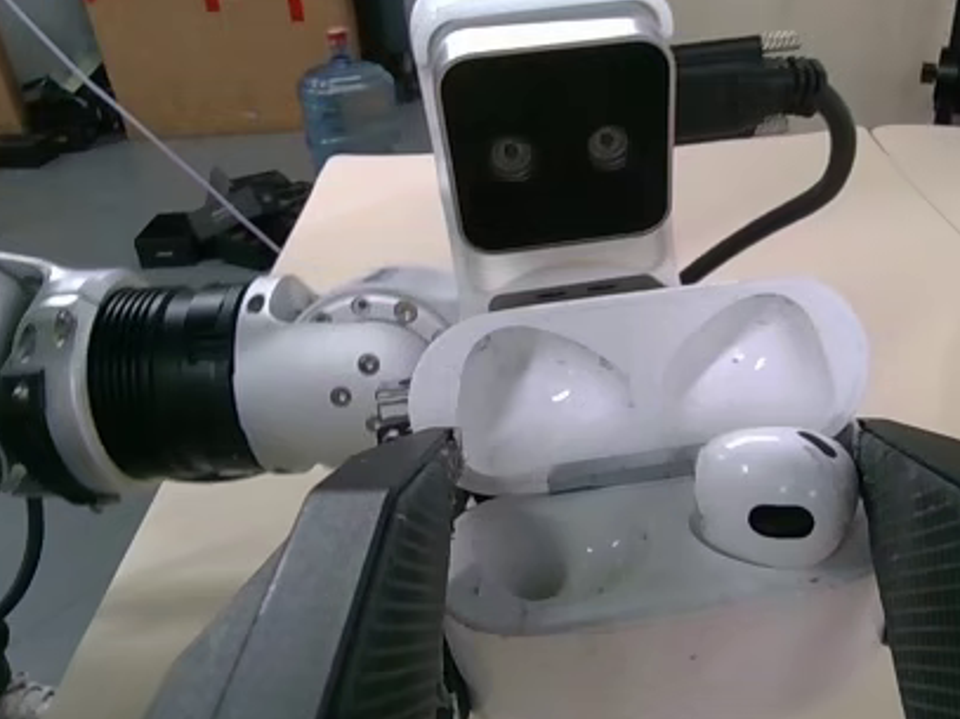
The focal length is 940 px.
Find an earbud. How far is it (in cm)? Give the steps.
Pixel: (774, 489)
Edges: (694, 497), (855, 497)
Size in the image = 855 − 694 = 161 px
True size ≈ 1.7 cm
Depth = focal length × true size / size in the image = 940 × 1.7 / 161 = 9.9 cm
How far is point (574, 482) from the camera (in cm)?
11.4
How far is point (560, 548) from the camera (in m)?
0.11
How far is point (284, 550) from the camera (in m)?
0.07
